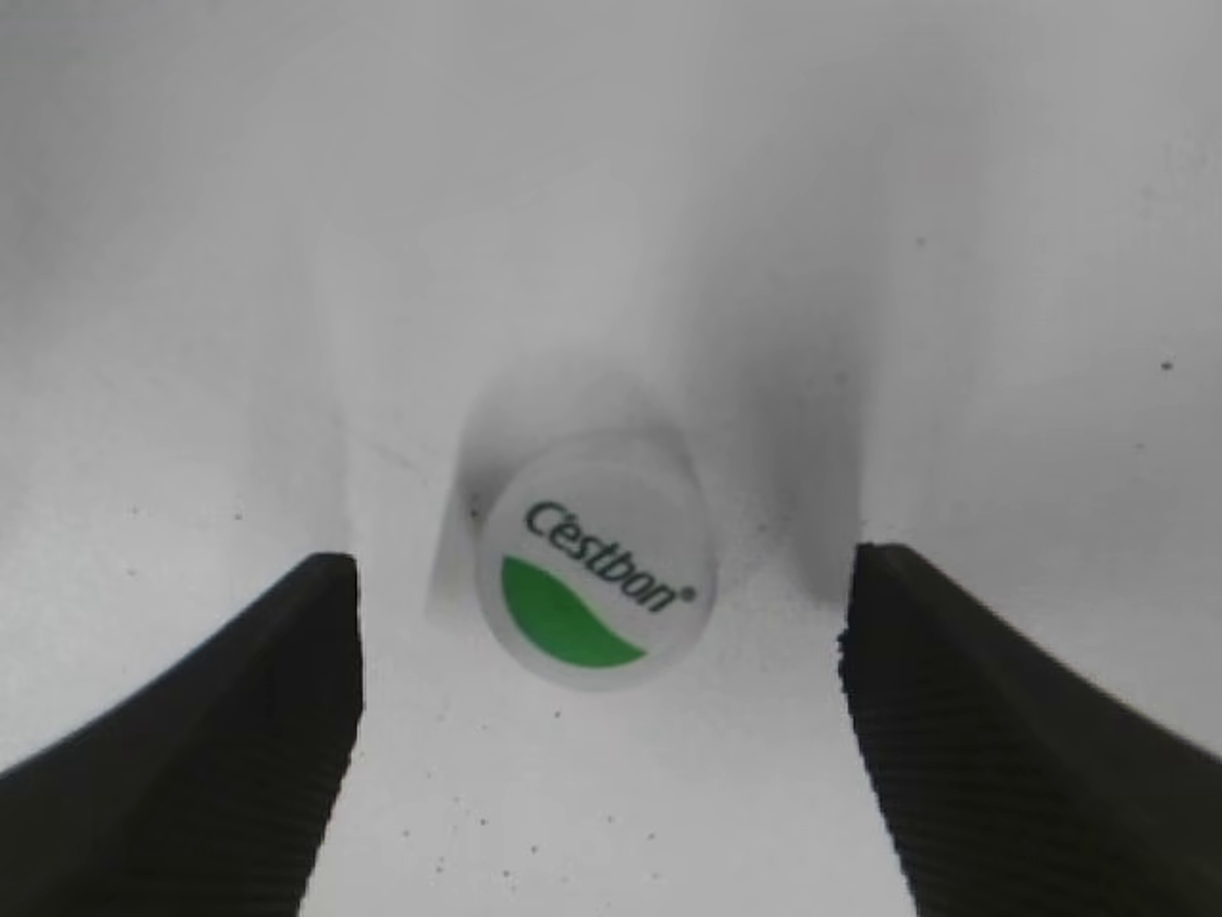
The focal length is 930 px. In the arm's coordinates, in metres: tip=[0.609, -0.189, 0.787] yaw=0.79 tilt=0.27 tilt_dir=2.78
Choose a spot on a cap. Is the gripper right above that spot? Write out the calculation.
Cap: at (596, 558)
Where the gripper would land: (606, 620)
Offset right in the image ≈ 0.000 m
Offset up in the image ≈ 0.011 m
Image right, in the arm's axes = (cos(yaw), sin(yaw)) = (cos(0.79), sin(0.79)) = (0.704, 0.710)
Image up, in the arm's axes = (-sin(yaw), cos(yaw)) = (-0.710, 0.704)
Move = offset right * image right + offset up * image up = 0.000 * (0.704, 0.710) + 0.011 * (-0.710, 0.704) = (-0.008, 0.008) m
Target = tip + move = (0.609, -0.189) + (-0.008, 0.008) = (0.601, -0.181) m
Distance to move = sqrt((-0.008)^2 + 0.008^2) = 0.011 m
Lined up (within 0.02 m)? 0.011 < 0.02, so yes
